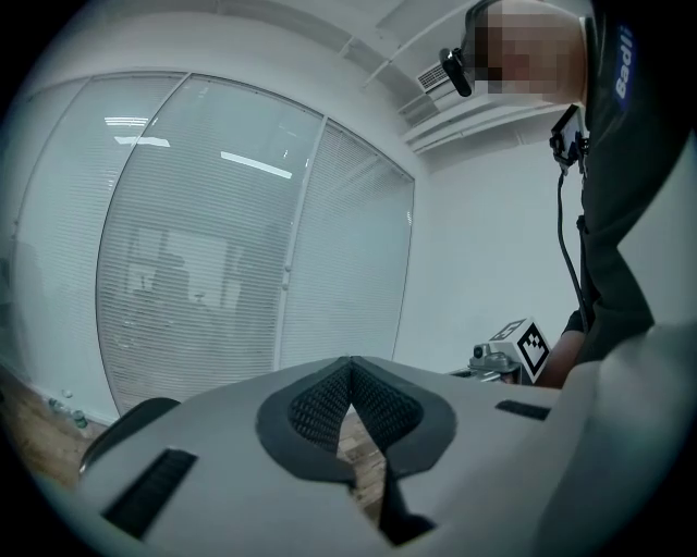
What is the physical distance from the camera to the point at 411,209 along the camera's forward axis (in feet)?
5.193

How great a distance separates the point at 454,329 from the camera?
1355 millimetres

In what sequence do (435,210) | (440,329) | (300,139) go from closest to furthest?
1. (300,139)
2. (440,329)
3. (435,210)

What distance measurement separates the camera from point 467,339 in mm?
1239

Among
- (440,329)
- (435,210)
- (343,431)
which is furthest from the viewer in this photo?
(435,210)

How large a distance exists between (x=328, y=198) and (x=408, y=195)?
98.0cm

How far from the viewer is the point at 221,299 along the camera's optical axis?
749 millimetres

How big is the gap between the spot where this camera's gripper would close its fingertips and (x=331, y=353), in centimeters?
114.0

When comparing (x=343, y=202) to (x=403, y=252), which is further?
(x=403, y=252)

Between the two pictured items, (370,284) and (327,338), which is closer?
(327,338)

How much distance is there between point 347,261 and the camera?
1.173 metres

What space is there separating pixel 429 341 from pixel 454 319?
13.50 inches

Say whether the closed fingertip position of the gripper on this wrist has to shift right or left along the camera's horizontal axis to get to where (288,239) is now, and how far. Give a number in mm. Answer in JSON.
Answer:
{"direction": "left", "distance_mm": 359}

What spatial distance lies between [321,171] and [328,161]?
0.366 feet

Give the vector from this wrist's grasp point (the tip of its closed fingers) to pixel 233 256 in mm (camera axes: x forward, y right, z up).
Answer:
(665, -615, 176)

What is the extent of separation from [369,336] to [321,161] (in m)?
1.411

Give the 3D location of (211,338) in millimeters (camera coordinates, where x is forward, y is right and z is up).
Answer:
(716, -734, -326)

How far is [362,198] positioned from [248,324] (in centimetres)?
118.5

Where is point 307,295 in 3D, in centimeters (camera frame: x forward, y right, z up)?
(101.6, -24.9, -10.3)

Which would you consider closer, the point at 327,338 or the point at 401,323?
the point at 327,338

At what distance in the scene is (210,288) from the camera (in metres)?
0.715

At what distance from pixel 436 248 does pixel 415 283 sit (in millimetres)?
448

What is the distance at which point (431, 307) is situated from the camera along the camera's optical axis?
1.575 metres

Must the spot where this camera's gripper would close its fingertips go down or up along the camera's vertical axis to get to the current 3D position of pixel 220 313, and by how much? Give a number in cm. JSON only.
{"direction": "down", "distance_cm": 13.4}

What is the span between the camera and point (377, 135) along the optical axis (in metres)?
1.270

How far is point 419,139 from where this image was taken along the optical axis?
1429mm

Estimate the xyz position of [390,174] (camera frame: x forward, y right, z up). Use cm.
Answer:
(139.1, 41.3, 100.1)
